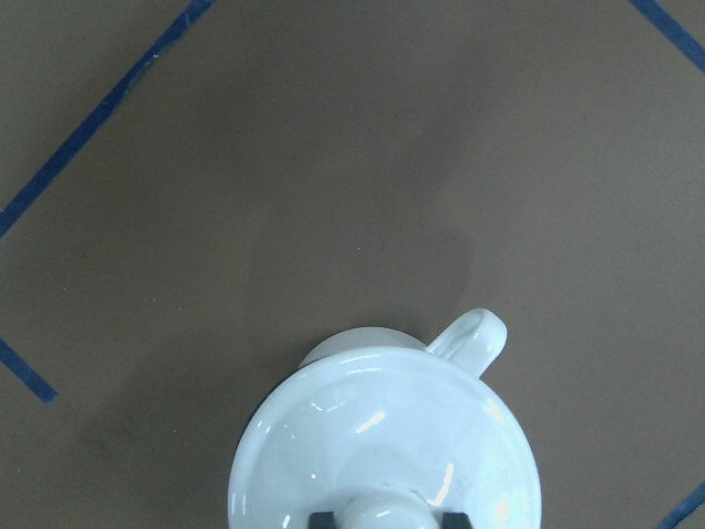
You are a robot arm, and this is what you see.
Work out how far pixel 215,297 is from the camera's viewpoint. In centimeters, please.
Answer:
29.3 centimeters
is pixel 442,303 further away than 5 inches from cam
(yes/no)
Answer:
Yes
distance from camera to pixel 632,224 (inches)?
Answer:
11.1 inches
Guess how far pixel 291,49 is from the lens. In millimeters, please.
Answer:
286 millimeters
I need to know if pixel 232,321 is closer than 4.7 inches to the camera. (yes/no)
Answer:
No
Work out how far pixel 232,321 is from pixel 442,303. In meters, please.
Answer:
0.120 meters
